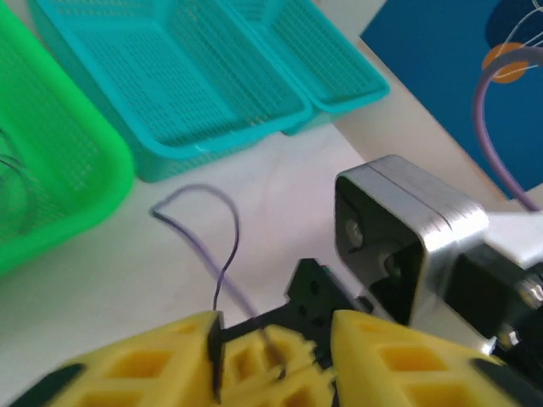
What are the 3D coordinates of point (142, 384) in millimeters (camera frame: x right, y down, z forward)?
(-23, 32, 59)

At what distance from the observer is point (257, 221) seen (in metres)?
0.446

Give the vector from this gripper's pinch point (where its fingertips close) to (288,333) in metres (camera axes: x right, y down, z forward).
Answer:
(0.004, 0.013, 0.029)

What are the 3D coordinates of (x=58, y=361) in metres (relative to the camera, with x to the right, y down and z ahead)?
(-0.174, 0.129, 0.268)

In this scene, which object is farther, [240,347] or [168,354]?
[240,347]

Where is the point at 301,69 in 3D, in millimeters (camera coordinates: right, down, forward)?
(64, -291, 721)

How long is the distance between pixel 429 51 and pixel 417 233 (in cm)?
63.2

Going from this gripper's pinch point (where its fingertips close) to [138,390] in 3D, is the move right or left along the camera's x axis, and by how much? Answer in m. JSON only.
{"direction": "left", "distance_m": 0.025}

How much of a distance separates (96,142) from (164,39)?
0.338 meters

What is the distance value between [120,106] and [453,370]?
0.321 meters

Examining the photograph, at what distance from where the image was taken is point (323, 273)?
0.142 m

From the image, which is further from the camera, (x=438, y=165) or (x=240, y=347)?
(x=438, y=165)

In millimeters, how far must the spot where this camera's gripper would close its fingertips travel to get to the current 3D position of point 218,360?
19

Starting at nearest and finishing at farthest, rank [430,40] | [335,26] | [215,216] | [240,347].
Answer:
1. [240,347]
2. [215,216]
3. [430,40]
4. [335,26]

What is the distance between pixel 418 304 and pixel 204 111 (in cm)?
46.6

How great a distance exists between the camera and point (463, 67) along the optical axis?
0.569 metres

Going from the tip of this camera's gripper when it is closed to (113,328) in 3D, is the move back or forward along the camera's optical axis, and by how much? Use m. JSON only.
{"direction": "forward", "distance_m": 0.205}

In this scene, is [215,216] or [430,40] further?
[430,40]

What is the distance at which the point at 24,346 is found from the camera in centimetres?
26.3

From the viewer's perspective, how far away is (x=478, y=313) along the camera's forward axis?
0.282 feet

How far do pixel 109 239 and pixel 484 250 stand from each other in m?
0.338

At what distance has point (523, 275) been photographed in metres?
0.079

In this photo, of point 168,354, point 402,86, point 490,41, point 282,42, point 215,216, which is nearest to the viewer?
point 168,354

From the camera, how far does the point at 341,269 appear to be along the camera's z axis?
472 mm

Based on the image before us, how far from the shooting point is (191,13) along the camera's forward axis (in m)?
0.529

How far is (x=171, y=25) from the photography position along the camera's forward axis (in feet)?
1.819

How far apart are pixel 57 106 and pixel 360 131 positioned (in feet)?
1.881
